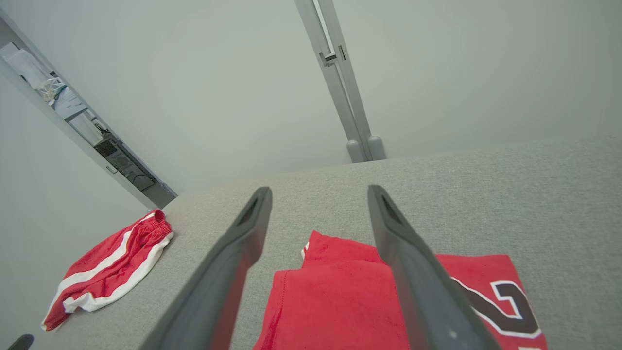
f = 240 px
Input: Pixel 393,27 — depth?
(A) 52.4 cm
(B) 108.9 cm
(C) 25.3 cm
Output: (A) 52.4 cm
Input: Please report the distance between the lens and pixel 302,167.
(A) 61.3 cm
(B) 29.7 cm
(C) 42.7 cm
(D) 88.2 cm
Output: (D) 88.2 cm
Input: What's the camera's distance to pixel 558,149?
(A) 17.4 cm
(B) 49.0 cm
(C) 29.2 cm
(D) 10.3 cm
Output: (C) 29.2 cm
